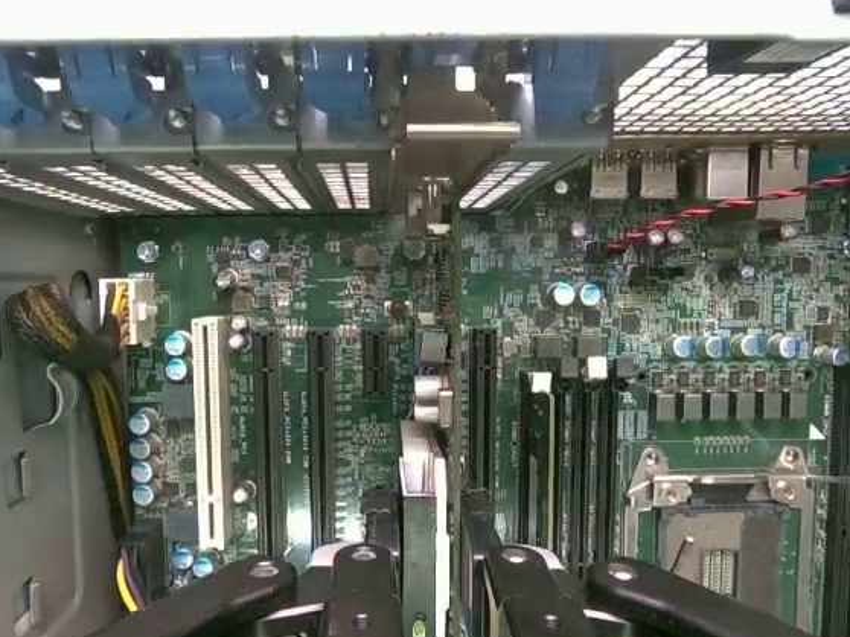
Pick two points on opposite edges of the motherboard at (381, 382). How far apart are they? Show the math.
Real span ≈ 27.5 cm
Edge pixels: (128, 369), (835, 408)
Apparent span = sqrt((835 - 128)^2 + (408 - 369)^2) = 708 px
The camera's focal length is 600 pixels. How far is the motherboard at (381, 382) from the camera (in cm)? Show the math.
Depth = focal length * real span / apparent span = 600 * 27.5 / 708 = 23.3 cm
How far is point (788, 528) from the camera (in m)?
0.24
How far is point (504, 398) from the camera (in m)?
0.23
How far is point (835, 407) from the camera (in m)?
0.23
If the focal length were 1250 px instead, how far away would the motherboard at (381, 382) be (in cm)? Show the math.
Depth = focal length * real span / apparent span = 1250 * 27.5 / 708 = 48.6 cm
